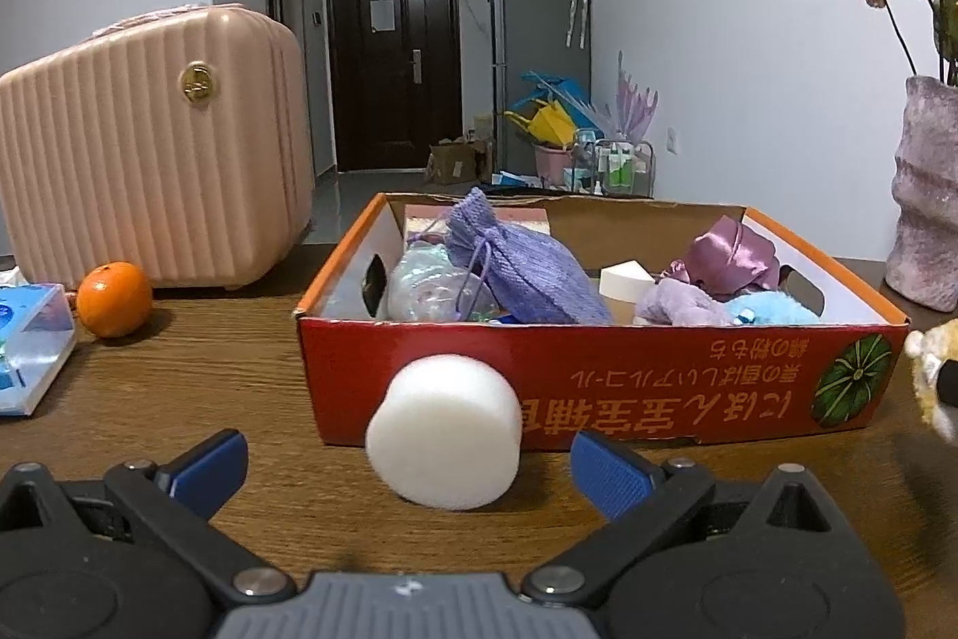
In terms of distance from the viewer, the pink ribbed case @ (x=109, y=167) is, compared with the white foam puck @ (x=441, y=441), farther.
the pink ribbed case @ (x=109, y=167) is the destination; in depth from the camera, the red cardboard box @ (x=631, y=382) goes farther
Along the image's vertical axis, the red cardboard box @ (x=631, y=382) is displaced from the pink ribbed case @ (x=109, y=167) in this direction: down.
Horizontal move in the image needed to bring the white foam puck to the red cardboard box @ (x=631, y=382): right.
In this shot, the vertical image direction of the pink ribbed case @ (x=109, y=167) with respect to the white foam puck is up.
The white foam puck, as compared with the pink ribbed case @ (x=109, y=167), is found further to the right in the image.
